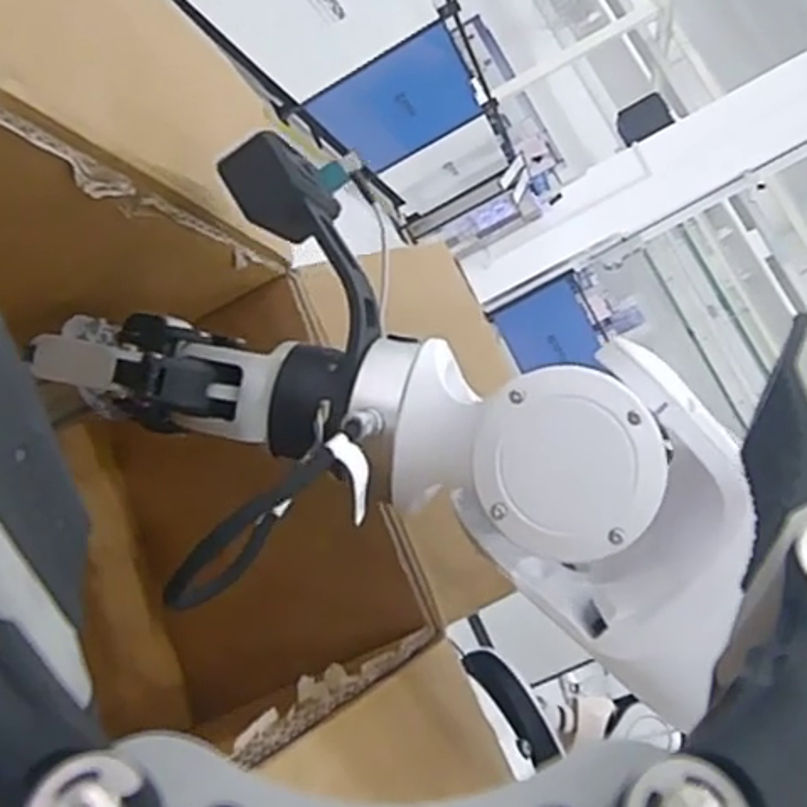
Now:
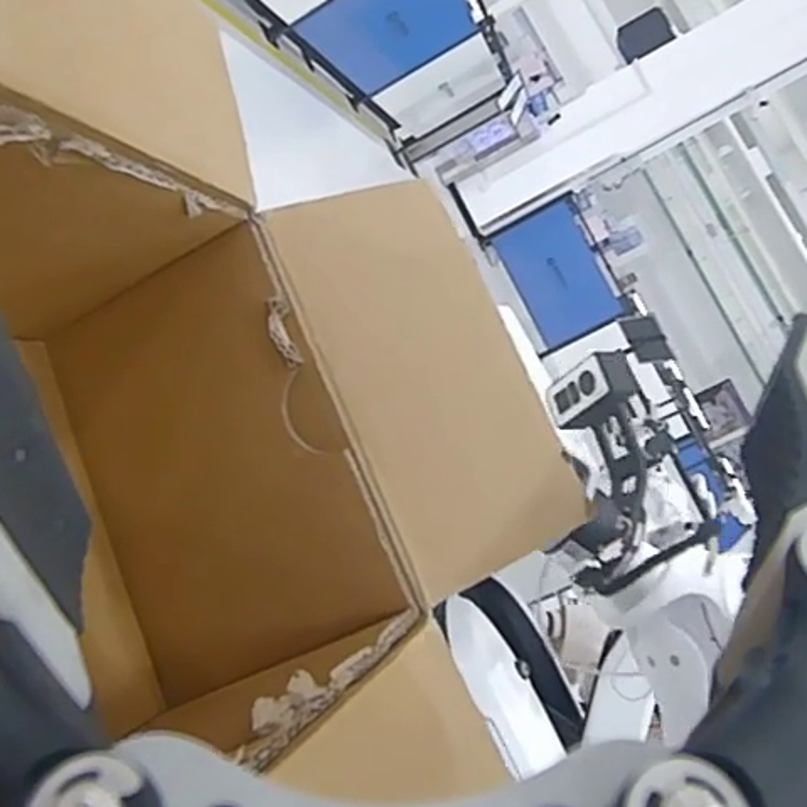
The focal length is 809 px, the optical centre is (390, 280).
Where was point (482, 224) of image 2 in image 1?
[485, 301]
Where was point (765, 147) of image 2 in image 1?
[764, 229]
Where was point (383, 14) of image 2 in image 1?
[391, 95]
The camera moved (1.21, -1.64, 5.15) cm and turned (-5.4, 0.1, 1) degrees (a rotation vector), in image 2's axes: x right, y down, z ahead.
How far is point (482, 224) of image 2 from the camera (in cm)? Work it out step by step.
Same point in image 1: (485, 301)
Lens distortion: small
With the camera's turn undone = (485, 301) rotated by (5.4, -0.1, -1) degrees = (483, 223)
Parallax in x = 483 - 482 = 1 px, too small to triangulate
Depth: about 611.3 cm
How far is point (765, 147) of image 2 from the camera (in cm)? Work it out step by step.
Same point in image 1: (764, 229)
Lens distortion: small
With the camera's turn undone = (764, 229) rotated by (5.4, -0.1, -1) degrees = (765, 145)
Parallax in y = 145 - 147 = -2 px, too small to triangulate
Depth: about 676.5 cm
